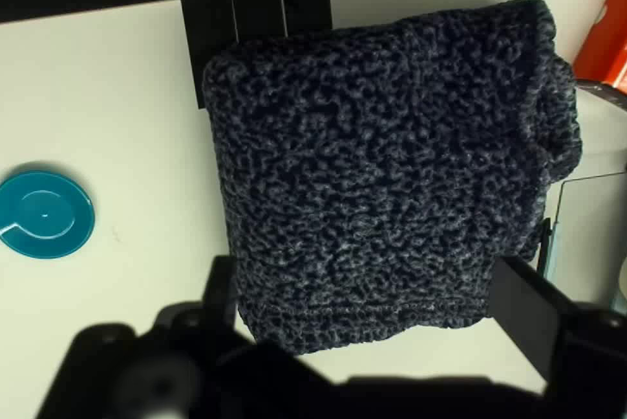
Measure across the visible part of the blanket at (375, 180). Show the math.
Physical size ~ 36.9 cm
Edge pixels: (223, 206), (582, 146)
Size in pixels = sqrt((582 - 223)**2 + (206 - 146)**2) = 364 px
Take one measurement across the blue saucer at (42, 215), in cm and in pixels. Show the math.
Physical size ~ 9.7 cm
Edge pixels: (31, 257), (52, 170)
Size in pixels = sqrt((52 - 31)**2 + (257 - 170)**2) = 89 px
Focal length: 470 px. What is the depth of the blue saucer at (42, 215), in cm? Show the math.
Depth = focal length * physical size / size in pixels = 470 * 9.7 / 89 = 51.2 cm
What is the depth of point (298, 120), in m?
0.39
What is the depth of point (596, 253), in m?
0.67
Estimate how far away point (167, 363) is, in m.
0.11
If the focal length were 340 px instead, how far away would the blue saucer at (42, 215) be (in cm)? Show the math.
Depth = focal length * physical size / size in pixels = 340 * 9.7 / 89 = 37.1 cm
